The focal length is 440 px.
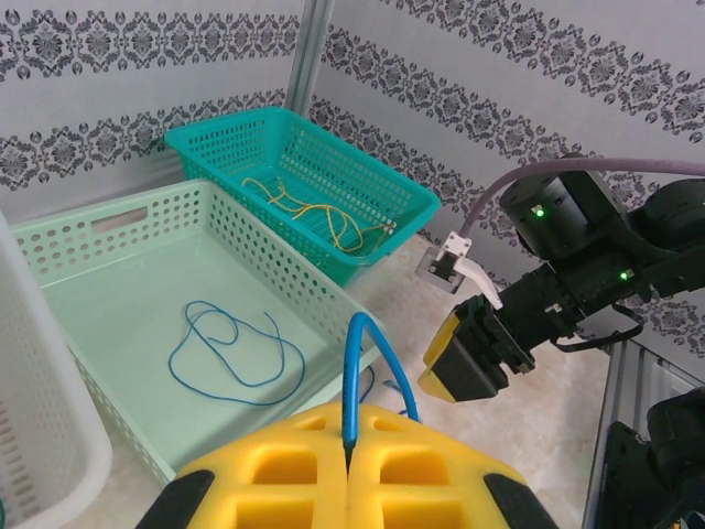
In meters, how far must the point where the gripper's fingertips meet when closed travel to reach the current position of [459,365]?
0.284

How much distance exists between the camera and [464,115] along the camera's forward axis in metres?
0.722

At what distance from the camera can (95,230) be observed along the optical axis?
0.490m

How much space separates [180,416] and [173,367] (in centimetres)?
5.7

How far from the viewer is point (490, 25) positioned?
0.645 meters

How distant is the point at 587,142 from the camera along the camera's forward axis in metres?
0.639

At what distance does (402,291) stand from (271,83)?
472 millimetres

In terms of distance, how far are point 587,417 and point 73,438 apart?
58.3 cm

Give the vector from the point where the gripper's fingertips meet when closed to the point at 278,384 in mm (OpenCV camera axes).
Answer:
(-74, 92, 379)

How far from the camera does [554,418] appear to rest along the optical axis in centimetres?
55.0

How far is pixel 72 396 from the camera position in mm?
300

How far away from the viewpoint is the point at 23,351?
36.0 cm

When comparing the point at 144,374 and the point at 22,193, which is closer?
the point at 144,374

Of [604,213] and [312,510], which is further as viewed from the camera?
[604,213]

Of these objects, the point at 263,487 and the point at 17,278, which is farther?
the point at 17,278

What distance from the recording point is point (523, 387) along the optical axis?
0.575 metres

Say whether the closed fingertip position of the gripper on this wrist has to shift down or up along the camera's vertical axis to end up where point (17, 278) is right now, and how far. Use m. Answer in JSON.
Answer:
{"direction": "up", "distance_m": 0.026}

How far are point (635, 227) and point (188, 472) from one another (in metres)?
0.364

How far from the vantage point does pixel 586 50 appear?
0.593 m

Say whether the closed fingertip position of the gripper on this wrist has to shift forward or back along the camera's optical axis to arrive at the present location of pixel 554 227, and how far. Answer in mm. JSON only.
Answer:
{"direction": "forward", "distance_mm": 233}

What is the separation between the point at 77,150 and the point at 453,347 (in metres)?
0.541

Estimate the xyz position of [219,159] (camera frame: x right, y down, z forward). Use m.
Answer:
(-0.202, -0.175, 0.697)

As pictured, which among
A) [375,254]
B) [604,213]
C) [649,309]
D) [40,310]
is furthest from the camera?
[649,309]

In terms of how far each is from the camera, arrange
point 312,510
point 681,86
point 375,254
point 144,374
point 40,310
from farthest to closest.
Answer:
point 681,86 → point 375,254 → point 144,374 → point 40,310 → point 312,510

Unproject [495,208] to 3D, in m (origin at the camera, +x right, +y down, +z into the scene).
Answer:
(0.264, -0.104, 0.761)

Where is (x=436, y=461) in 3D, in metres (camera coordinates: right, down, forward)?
(0.015, 0.032, 0.071)

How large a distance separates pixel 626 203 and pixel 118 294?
71.1 cm
